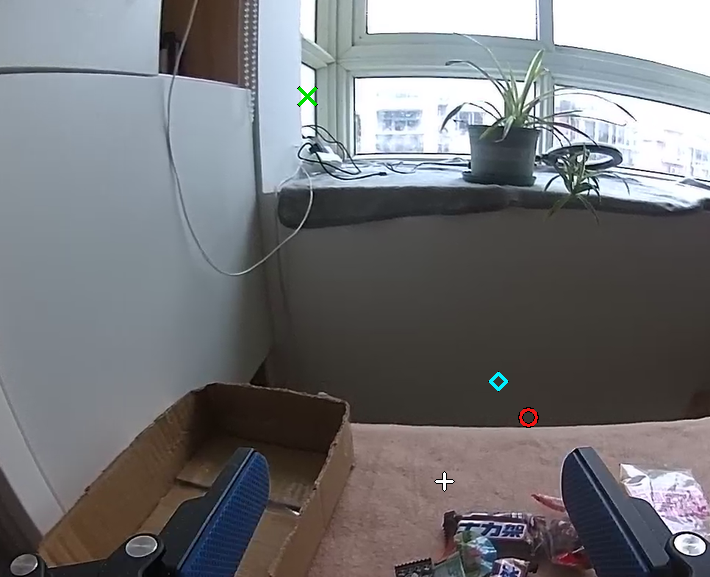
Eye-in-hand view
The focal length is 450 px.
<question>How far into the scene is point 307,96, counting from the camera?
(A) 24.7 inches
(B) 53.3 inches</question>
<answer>(B) 53.3 inches</answer>
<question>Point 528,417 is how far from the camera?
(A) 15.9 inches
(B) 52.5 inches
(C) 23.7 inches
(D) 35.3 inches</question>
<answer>(D) 35.3 inches</answer>
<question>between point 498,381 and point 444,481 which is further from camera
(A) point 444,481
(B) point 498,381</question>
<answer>(B) point 498,381</answer>
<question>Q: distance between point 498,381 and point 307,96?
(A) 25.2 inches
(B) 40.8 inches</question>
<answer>(B) 40.8 inches</answer>
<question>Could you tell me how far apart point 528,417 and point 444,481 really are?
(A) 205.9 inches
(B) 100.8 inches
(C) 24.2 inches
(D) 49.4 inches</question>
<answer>(C) 24.2 inches</answer>
